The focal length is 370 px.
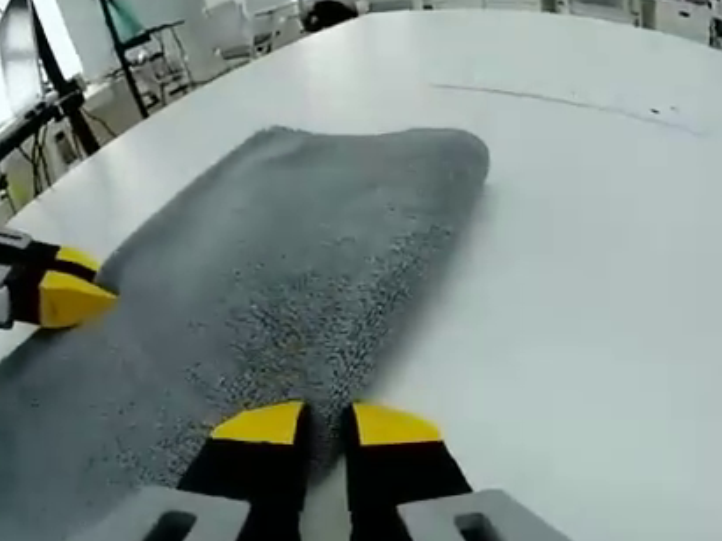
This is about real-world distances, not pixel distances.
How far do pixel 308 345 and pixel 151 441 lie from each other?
7.1 cm

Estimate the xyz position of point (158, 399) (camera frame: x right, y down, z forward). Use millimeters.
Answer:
(-77, 52, 124)

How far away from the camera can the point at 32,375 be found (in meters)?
0.14

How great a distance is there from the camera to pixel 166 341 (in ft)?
0.47

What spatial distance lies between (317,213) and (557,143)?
18.7 centimetres

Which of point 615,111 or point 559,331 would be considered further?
point 615,111

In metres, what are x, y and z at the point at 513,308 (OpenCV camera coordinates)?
(0.065, 0.017, 0.150)

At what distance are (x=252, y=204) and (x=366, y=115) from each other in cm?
17.6

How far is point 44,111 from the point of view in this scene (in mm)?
406

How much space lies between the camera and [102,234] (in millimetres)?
263

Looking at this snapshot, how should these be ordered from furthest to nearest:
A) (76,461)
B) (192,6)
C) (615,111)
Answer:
(192,6)
(615,111)
(76,461)

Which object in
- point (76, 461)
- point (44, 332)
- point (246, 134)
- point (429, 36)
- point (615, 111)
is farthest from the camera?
point (429, 36)

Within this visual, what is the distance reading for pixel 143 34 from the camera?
48.16 inches

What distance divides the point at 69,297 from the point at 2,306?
0.04 meters

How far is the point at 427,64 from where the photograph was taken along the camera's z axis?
41.0cm

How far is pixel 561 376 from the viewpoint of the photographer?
12.3 cm

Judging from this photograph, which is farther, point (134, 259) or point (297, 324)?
point (134, 259)

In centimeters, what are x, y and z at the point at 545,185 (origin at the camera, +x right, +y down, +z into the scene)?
(11.3, -4.9, 20.3)

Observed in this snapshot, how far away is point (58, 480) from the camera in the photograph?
0.10 meters

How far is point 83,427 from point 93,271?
10.8cm

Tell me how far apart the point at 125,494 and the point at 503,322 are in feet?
0.53

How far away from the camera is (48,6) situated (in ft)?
7.36

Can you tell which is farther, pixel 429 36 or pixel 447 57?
pixel 429 36
